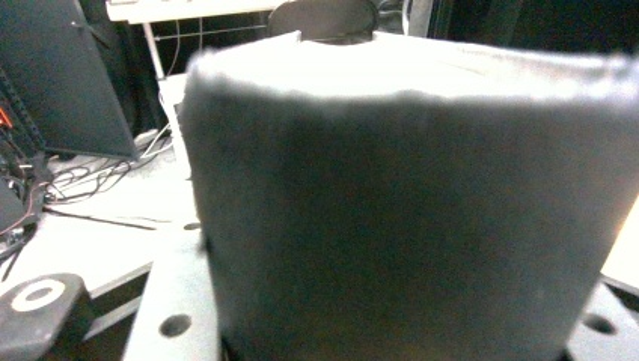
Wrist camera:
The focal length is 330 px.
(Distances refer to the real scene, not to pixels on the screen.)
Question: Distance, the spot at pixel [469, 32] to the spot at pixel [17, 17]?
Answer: approximately 1678 mm

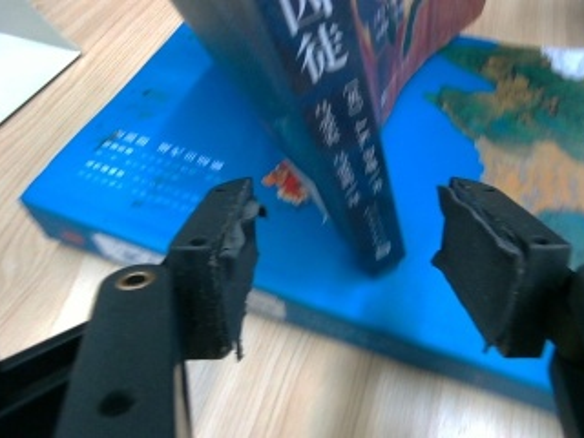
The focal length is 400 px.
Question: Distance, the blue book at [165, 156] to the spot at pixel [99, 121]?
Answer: approximately 42 mm

